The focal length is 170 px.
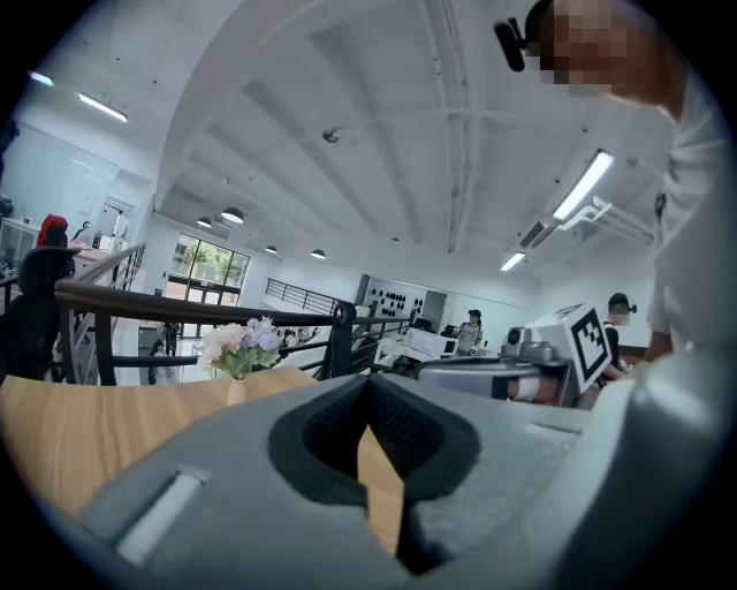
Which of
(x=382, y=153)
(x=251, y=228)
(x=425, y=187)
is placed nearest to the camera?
(x=382, y=153)

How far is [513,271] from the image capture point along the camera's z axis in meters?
4.29

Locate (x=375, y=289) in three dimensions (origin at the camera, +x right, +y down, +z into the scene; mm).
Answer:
(312, -51, 6706)

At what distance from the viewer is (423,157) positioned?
2.33m

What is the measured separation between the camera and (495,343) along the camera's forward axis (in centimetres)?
422.5

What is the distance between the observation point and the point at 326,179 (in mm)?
3494

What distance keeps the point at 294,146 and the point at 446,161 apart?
108.25 inches

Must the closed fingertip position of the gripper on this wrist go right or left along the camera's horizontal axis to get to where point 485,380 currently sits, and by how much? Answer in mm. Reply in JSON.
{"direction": "right", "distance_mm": 88}

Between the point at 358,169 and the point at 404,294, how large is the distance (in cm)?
444.7

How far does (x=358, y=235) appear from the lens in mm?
6216

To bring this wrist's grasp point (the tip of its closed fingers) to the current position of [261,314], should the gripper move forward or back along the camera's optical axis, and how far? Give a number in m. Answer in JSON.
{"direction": "forward", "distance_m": 0.684}

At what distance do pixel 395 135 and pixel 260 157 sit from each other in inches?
113.55

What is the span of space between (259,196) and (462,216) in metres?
5.37

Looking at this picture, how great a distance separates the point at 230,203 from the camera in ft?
14.46

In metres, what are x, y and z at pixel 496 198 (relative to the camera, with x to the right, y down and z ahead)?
(2.279, -1.635, 2.451)

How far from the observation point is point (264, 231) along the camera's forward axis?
20.220 feet

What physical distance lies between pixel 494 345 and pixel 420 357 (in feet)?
12.58

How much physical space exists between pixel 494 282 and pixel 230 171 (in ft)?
25.44

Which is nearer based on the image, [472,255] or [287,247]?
[472,255]

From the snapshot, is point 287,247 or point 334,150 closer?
point 334,150

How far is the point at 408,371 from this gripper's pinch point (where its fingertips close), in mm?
3590

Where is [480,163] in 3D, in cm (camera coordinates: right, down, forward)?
(163.4, -185.7, 192.0)

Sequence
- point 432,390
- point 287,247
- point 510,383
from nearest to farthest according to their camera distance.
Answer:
point 432,390 → point 510,383 → point 287,247

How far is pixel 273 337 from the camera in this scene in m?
0.45

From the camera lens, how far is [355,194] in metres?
3.97

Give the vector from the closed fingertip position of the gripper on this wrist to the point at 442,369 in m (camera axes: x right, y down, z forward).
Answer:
(0.055, 0.012, 0.022)

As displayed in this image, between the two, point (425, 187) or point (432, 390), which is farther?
point (425, 187)
